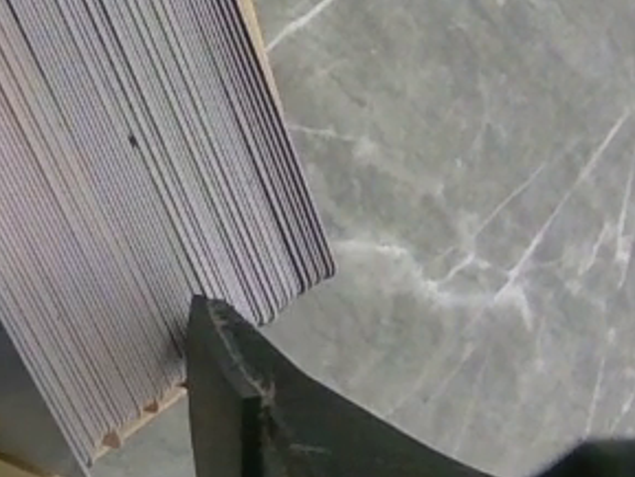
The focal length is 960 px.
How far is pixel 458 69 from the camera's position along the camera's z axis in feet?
0.986

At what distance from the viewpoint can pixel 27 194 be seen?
12.7cm

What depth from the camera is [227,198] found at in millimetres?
152

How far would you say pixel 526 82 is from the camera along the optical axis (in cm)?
32.8

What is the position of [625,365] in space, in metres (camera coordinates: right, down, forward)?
(0.111, 0.047, 0.395)

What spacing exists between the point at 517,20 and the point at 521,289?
0.087m

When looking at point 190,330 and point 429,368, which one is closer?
point 190,330

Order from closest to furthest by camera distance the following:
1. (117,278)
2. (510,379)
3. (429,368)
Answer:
(117,278) < (429,368) < (510,379)

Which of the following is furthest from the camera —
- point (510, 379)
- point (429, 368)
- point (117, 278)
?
point (510, 379)

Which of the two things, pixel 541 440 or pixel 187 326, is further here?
pixel 541 440

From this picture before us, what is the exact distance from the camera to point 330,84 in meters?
0.260

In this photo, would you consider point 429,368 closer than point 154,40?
No

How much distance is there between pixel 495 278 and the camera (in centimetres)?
32.5

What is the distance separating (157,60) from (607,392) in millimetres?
289

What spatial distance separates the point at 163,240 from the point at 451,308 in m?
0.178

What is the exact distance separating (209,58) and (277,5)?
100 millimetres

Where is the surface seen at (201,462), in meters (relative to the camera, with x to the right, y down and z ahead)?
(-0.016, 0.031, 0.131)

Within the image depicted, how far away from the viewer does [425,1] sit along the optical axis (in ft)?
0.938

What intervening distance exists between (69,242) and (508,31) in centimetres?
21.8

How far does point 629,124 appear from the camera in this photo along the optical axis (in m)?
0.380

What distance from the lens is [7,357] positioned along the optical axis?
0.131 metres

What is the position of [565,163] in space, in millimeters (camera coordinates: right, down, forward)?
(81, -26, 350)
